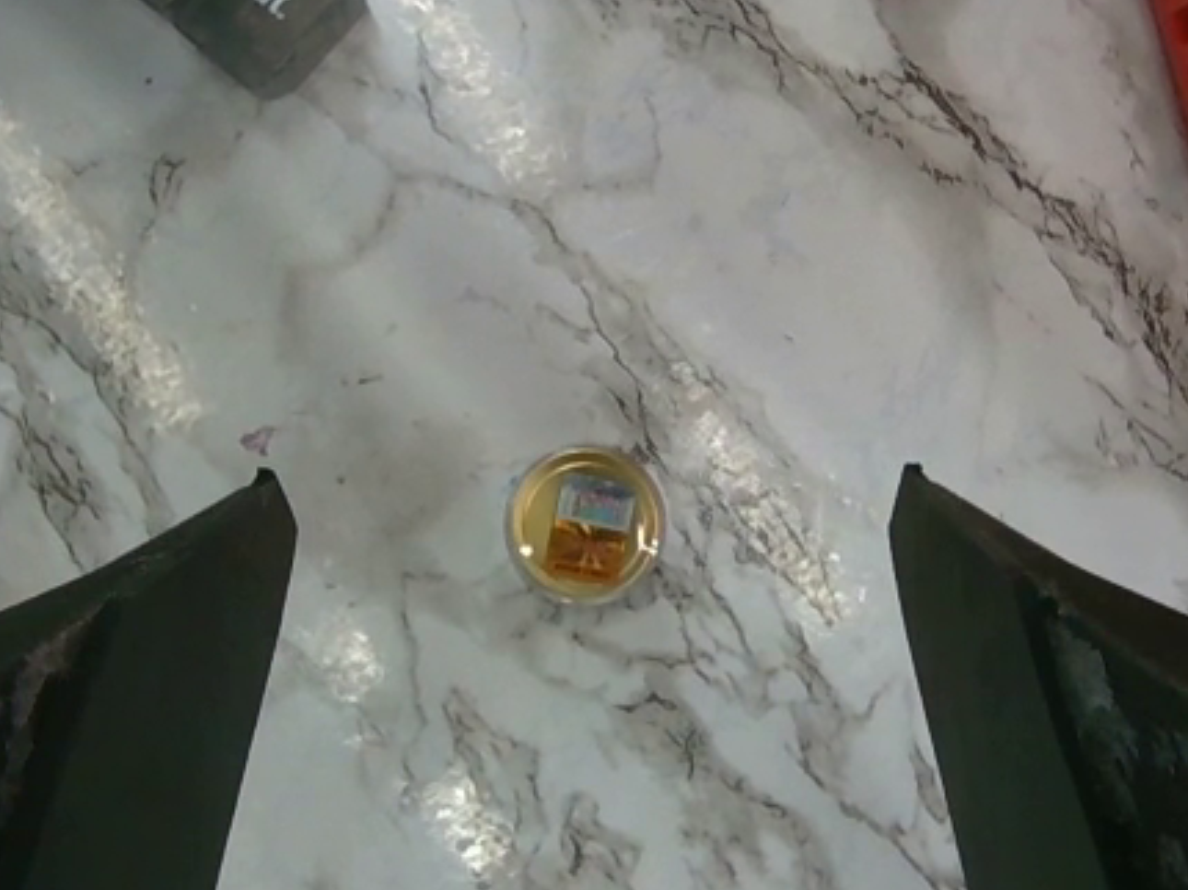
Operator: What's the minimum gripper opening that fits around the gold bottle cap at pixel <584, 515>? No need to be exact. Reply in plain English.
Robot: Looks like 4 centimeters.
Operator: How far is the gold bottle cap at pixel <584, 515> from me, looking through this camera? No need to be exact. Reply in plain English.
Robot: Its depth is about 26 centimeters.
